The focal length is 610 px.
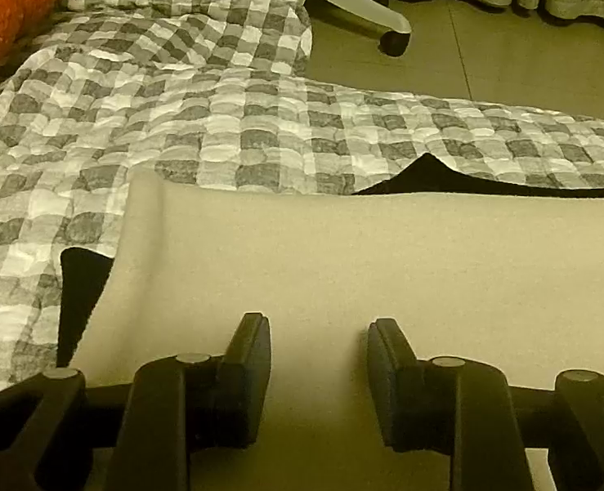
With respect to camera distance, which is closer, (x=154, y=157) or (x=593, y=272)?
(x=593, y=272)

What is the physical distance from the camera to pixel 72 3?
1.643 feet

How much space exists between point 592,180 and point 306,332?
0.197 m

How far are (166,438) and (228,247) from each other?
0.121 metres

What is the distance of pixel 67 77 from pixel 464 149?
0.239m

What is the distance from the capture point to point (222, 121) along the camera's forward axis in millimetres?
299

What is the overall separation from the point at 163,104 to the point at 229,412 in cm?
25.9

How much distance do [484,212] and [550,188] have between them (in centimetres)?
8.9

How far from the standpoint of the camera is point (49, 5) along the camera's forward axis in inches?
15.74

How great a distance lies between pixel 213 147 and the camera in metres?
0.275

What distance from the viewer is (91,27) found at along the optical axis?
0.422 meters

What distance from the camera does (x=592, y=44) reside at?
1.603 meters

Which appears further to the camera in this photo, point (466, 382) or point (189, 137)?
point (189, 137)

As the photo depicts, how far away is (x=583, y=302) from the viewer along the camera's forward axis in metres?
0.189

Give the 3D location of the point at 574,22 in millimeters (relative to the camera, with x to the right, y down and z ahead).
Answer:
(879, -705, 1730)

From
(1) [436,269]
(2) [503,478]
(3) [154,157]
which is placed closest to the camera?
(2) [503,478]

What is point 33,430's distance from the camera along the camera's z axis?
75mm

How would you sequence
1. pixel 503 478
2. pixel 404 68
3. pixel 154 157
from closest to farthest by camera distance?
pixel 503 478 → pixel 154 157 → pixel 404 68

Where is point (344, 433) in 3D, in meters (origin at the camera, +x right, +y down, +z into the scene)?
(0.010, 0.048, 0.149)

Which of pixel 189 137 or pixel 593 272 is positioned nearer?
pixel 593 272

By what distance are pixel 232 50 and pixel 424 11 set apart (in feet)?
4.354

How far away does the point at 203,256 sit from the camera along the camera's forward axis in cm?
19.0

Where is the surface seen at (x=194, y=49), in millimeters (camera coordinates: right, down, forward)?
(-86, -155, 465)
